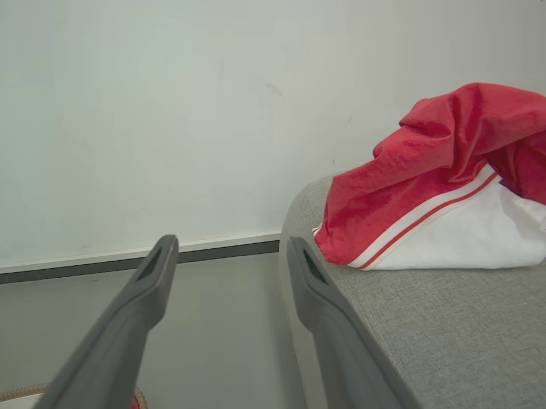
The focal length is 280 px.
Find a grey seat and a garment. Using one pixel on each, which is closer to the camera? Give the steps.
Grey seat: at (485, 333), depth ≈ 18.0 cm
Garment: at (483, 165), depth ≈ 21.9 cm
Compare the depths: 18.0 < 21.9
Closer: grey seat
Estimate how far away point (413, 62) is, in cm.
53.4
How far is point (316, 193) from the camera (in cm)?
39.7
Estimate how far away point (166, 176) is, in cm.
65.9
